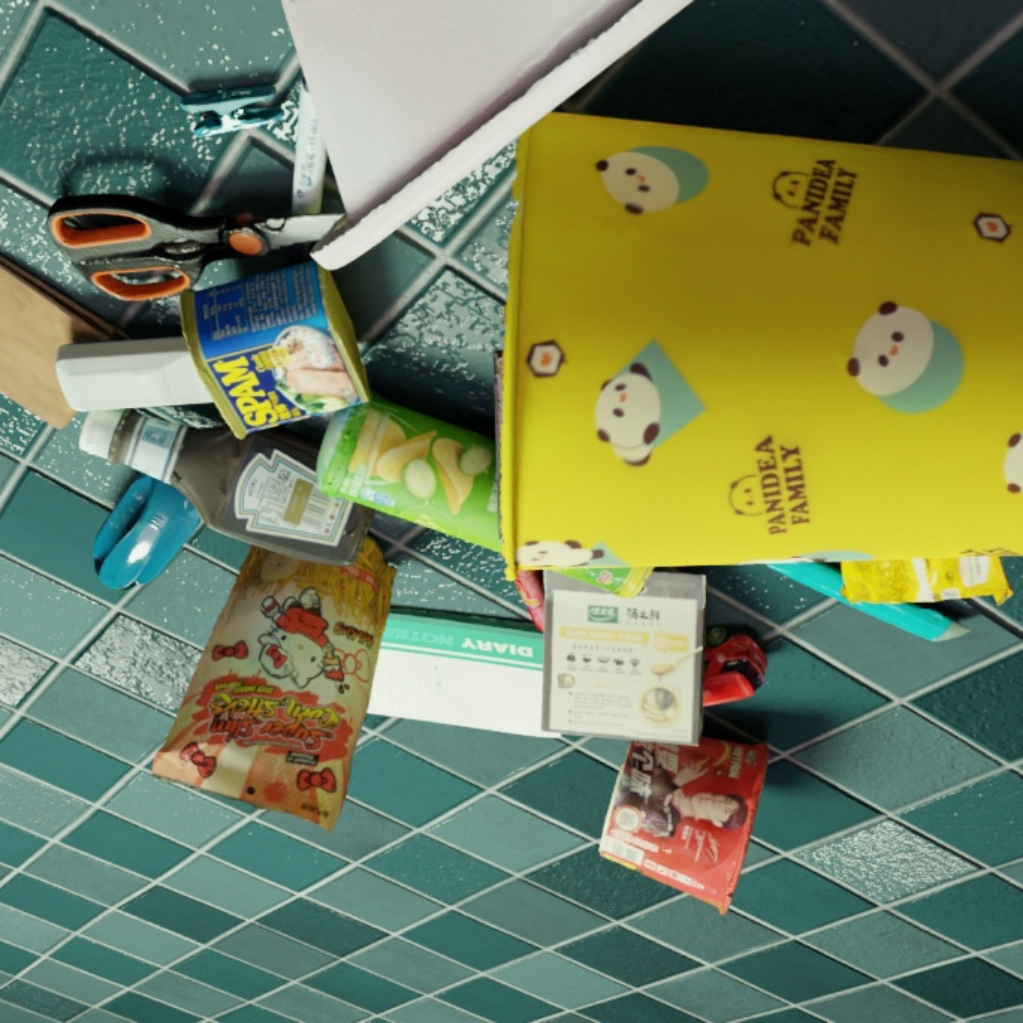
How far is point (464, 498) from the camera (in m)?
0.841
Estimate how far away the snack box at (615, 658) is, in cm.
96.9
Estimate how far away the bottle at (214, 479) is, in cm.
90.8
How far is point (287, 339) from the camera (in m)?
0.771
